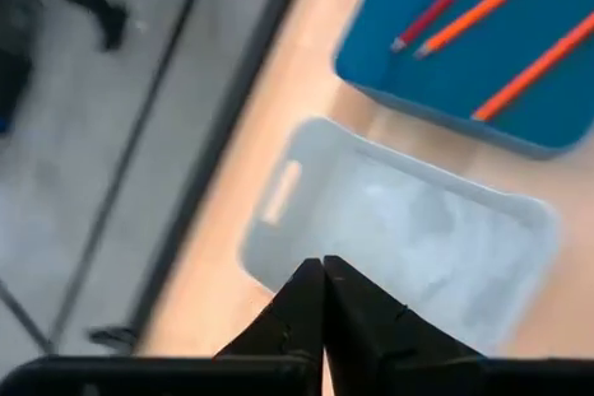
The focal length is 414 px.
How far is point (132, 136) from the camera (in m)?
1.863
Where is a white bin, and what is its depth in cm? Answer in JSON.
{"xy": [400, 233], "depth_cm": 34.9}
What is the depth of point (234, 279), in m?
0.434
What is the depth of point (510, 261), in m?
0.305
